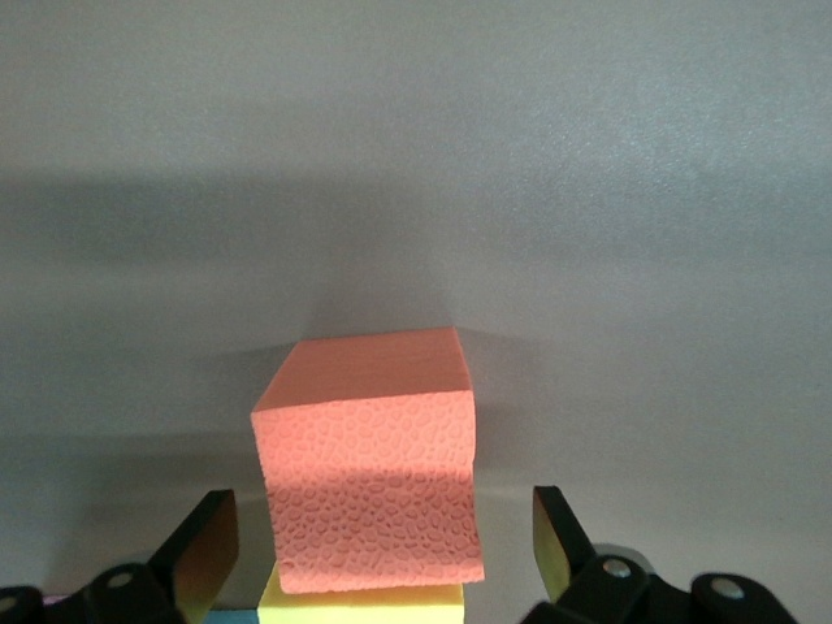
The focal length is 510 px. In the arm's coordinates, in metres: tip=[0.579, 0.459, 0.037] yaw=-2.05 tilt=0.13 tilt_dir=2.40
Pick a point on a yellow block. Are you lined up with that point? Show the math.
Yellow block: at (403, 605)
Where the gripper would land: (386, 497)
Error right in the image ≈ 0.006 m
Error up in the image ≈ -0.020 m
Image right, in the arm's axes = (cos(yaw), sin(yaw)) = (cos(-2.05), sin(-2.05)) = (-0.461, -0.887)
Image up, in the arm's axes = (-sin(yaw), cos(yaw)) = (0.887, -0.461)
Move = error right × image right + error up × image up = 0.006 × (-0.461, -0.887) + (-0.020) × (0.887, -0.461) = (-0.021, 0.004) m
Target = tip + move = (0.579, 0.459) + (-0.021, 0.004) = (0.558, 0.463) m
Distance to move = √((-0.021)² + 0.004²) = 0.021 m
Lined up (within 0.02 m)? 0.021 ≥ 0.02, so no
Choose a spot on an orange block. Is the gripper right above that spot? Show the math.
Orange block: at (362, 419)
Where the gripper would land: (386, 497)
Error right in the image ≈ -0.004 m
Error up in the image ≈ 0.040 m
Image right, in the arm's axes = (cos(yaw), sin(yaw)) = (cos(-2.05), sin(-2.05)) = (-0.461, -0.887)
Image up, in the arm's axes = (-sin(yaw), cos(yaw)) = (0.887, -0.461)
Move = error right × image right + error up × image up = -0.004 × (-0.461, -0.887) + 0.040 × (0.887, -0.461) = (0.037, -0.015) m
Target = tip + move = (0.579, 0.459) + (0.037, -0.015) = (0.616, 0.444) m
Distance to move = √(0.037² + (-0.015)²) = 0.040 m
Lined up (within 0.02 m)? 0.040 ≥ 0.02, so no
